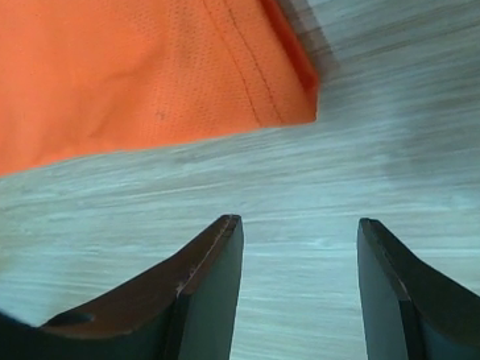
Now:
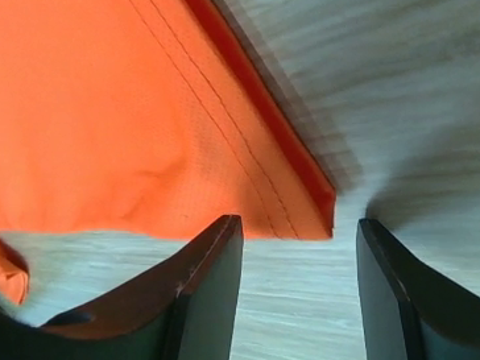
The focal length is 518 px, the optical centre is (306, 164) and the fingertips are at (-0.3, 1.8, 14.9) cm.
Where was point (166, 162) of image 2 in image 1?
[142, 55]
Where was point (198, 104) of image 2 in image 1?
out of view
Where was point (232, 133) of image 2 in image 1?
[218, 6]
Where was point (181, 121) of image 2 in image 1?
[161, 1]
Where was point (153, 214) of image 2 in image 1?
[125, 122]
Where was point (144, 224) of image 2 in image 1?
[114, 138]
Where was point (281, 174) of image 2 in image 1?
[266, 51]
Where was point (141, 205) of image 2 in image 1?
[112, 115]
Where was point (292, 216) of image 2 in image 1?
[277, 102]
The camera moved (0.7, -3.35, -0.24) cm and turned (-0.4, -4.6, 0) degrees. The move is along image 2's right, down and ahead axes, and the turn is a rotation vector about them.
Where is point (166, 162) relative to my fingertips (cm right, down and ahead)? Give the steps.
In image 1: (142, 55)
Lens distortion: small
Without the rotation = (142, 55) rotated by (0.4, 4.6, 0) degrees = (187, 54)
Disparity in y = 54 - 162 = -108 px
Pixels from centre = 54 - 164 = -110 px
Depth = (focal length · move down - pixels from centre · move ahead) / disparity = (518 · (-3.35) - (-110) · (-0.24)) / (-108) = (-1735.3 - 26.4) / (-108) = -1761.7 / (-108) = 16.3 cm
Right of the camera = (x - centre x) · depth / focal length = (166 - 306) · 16.3 / 518 = -4.4 cm
Down from the camera = (y - centre y) · depth / focal length = (162 - 164) · 16.3 / 518 = -0.1 cm
Offset = (right, down, depth) - fingertips = (-4.4, -0.1, 16.3) - (-0.3, 1.8, 14.9) = (-4.1, -1.9, 1.4) cm
Between the fingers? no
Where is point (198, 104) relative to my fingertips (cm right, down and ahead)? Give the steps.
In image 1: out of view, so can't triangulate
Depth ≈ 13.6 cm
Right of the camera = (x - centre x) · depth / focal length = (198 - 306) · 13.6 / 518 = -2.8 cm
Down from the camera = (y - centre y) · depth / focal length = (104 - 164) · 13.6 / 518 = -1.6 cm
Offset = (right, down, depth) - fingertips = (-2.8, -1.6, 13.6) - (-0.3, 1.8, 14.9) = (-2.5, -3.4, -1.3) cm
Between the fingers? no
